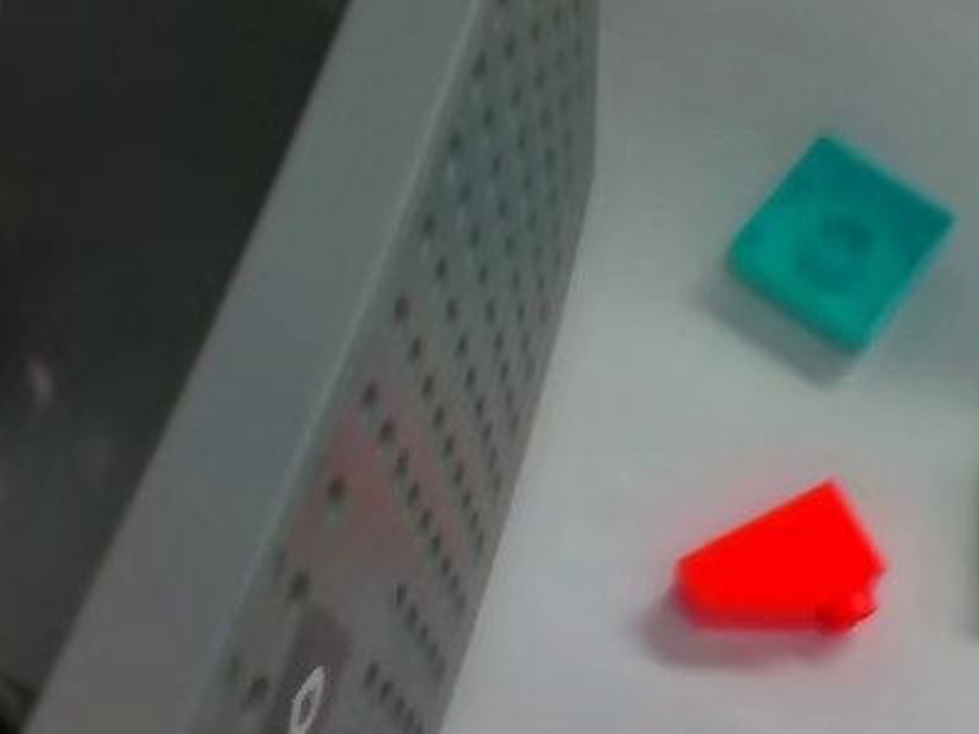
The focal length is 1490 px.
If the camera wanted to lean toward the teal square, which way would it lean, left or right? right
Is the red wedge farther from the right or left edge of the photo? left
